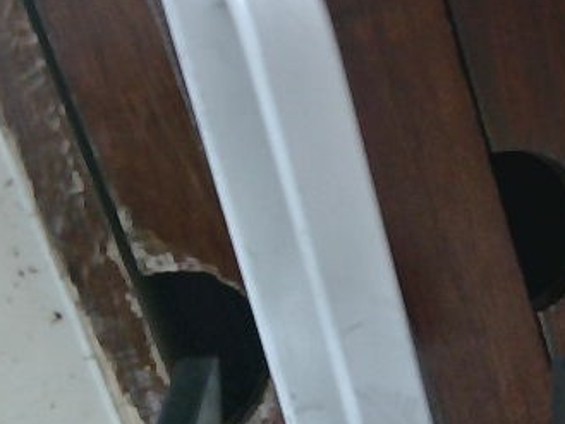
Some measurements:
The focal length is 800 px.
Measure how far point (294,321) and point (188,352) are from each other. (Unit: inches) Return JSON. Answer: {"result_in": 1.0}
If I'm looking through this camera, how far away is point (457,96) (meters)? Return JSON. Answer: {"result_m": 0.170}
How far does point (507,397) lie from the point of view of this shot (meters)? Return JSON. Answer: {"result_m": 0.184}
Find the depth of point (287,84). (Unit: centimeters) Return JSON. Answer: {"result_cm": 13.2}
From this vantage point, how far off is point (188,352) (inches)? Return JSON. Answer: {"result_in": 6.6}
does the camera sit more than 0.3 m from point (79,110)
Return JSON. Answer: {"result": false}
